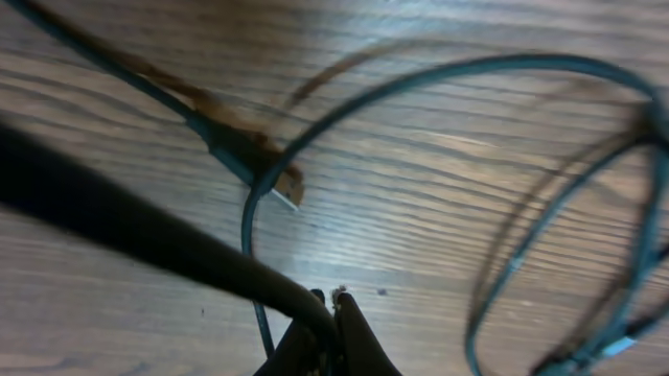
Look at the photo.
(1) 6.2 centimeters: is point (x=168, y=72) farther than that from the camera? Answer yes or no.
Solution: Yes.
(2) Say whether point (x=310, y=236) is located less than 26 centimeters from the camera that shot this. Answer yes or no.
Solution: Yes.
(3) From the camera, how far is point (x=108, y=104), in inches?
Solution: 4.7 inches.
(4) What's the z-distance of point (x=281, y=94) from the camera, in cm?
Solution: 12.1 centimeters.
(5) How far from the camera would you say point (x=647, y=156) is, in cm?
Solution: 14.5 centimeters.
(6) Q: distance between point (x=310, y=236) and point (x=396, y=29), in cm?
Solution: 9.1 centimeters.
